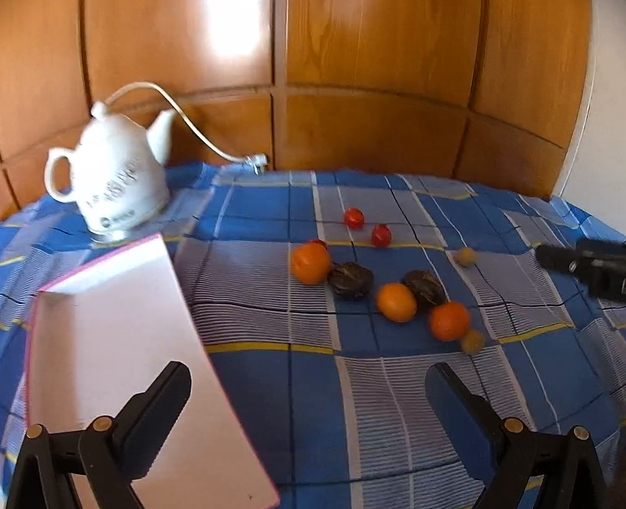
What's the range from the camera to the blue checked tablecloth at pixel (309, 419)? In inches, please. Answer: The camera is 6.9 in from the blue checked tablecloth at pixel (309, 419).
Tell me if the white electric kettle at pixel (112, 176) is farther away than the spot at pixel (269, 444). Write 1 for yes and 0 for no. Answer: 1
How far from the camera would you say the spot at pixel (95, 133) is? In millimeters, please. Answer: Roughly 275 mm.
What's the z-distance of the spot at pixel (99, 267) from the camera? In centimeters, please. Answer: It's roughly 26.5 cm from the lens.
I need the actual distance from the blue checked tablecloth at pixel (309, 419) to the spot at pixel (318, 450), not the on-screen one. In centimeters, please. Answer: About 2.4 cm.
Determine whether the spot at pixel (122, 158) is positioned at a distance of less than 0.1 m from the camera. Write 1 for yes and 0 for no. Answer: 0
